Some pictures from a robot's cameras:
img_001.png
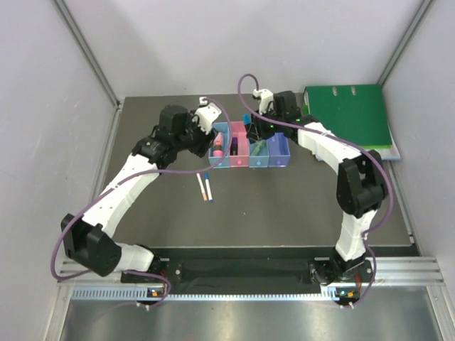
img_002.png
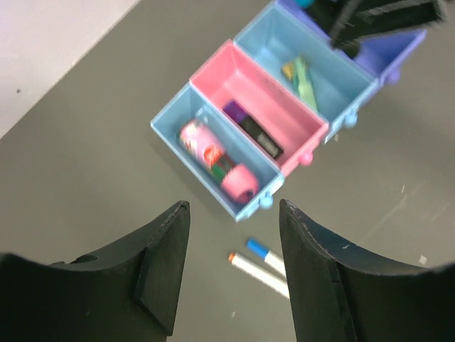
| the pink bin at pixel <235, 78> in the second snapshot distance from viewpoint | 417 mm. |
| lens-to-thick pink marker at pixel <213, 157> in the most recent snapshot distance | 361 mm. |
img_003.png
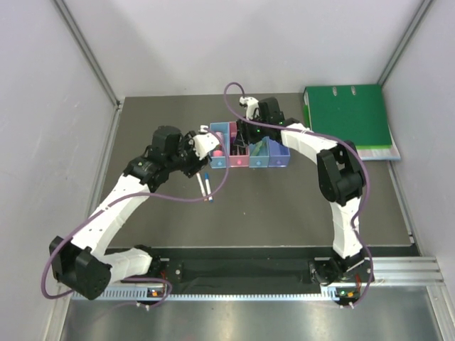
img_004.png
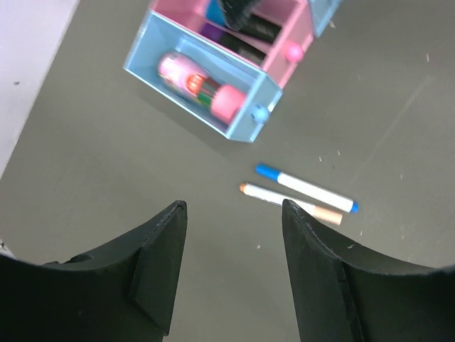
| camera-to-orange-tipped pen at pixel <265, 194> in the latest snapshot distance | 340 mm. |
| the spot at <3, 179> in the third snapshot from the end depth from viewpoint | 471 mm. |
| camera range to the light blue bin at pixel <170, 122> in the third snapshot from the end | 381 mm. |
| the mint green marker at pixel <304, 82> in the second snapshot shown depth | 377 mm. |
